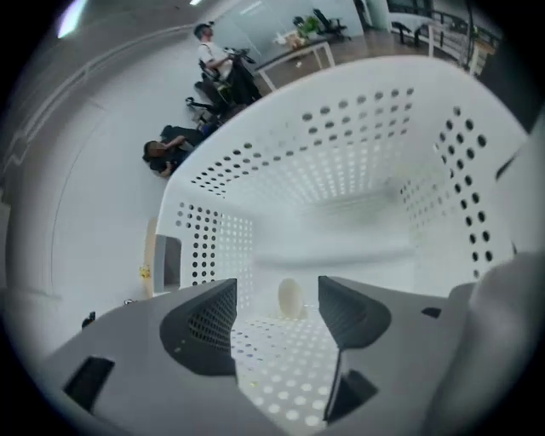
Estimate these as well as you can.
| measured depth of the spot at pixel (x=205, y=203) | 8 in |
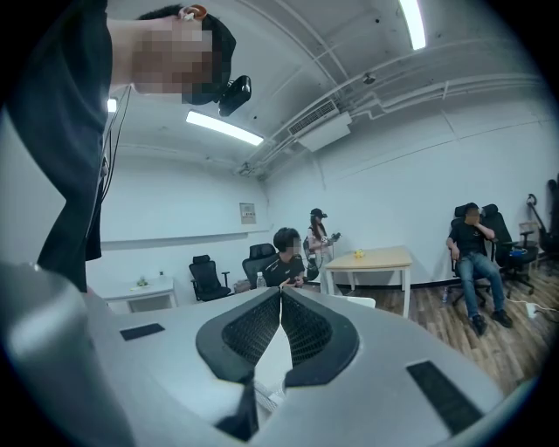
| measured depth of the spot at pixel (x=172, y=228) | 83 in |
